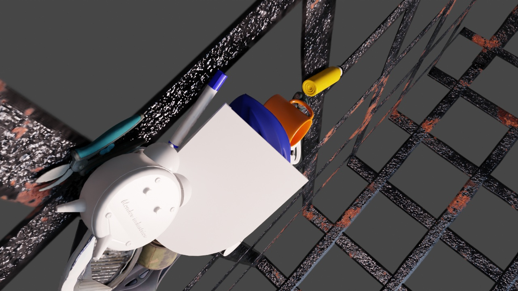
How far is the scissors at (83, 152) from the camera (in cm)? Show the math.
Opposite edges: (39, 190), (143, 114)
True size parallel to the image plane ≈ 16.4 cm
Size in the image = √((143 − 39)² + (190 − 114)²) = 129 px
Focal length ≈ 370 px
Depth = focal length × true size ÷ size in the image = 370 × 16.4 ÷ 129 = 47.0 cm
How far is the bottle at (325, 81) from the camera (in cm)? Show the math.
Opposite edges: (303, 92), (342, 69)
True size parallel to the image plane ≈ 11.5 cm
Size in the image = √((342 − 303)² + (92 − 69)²) = 45 px
Depth = focal length × true size ÷ size in the image = 370 × 11.5 ÷ 45 = 94.6 cm
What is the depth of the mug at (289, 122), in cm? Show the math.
Opposite edges: (274, 95), (302, 138)
True size parallel to the image plane ≈ 11.6 cm
Size in the image = √((302 − 274)² + (138 − 95)²) = 51 px
Depth = focal length × true size ÷ size in the image = 370 × 11.6 ÷ 51 = 84.2 cm
